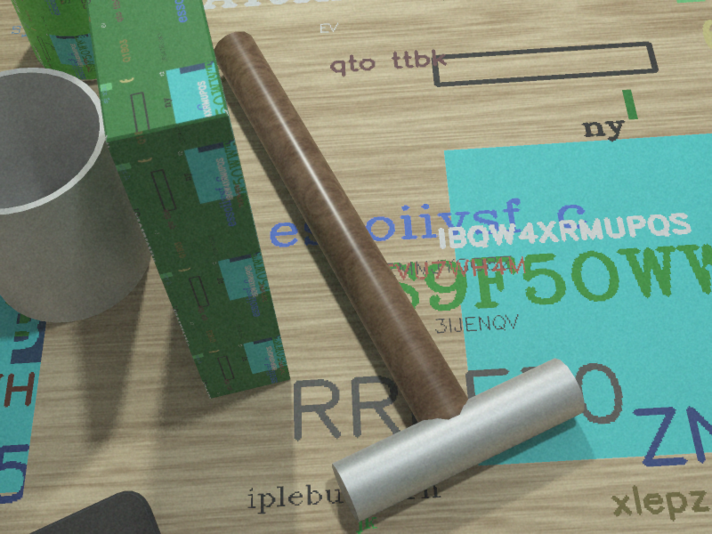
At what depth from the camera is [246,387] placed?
47.8 centimetres

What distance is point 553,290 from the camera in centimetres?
50.1

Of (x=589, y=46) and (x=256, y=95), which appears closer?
(x=256, y=95)

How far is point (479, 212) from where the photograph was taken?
528 millimetres

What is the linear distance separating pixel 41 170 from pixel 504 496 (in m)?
0.281

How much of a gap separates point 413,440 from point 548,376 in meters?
0.066

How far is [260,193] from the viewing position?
541mm

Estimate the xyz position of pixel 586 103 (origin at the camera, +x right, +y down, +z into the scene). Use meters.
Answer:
(0.125, -0.089, 0.562)

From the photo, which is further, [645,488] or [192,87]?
[645,488]

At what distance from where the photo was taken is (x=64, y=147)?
515mm

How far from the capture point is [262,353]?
0.455 m

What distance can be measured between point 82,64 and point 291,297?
0.615 feet

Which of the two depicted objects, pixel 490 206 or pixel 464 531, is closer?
pixel 464 531

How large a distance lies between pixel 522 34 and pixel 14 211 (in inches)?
12.16

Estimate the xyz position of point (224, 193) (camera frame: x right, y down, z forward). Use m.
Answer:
(-0.045, -0.025, 0.354)

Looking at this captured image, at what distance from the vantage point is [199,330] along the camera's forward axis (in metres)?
0.426

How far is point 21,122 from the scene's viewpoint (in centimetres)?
49.5
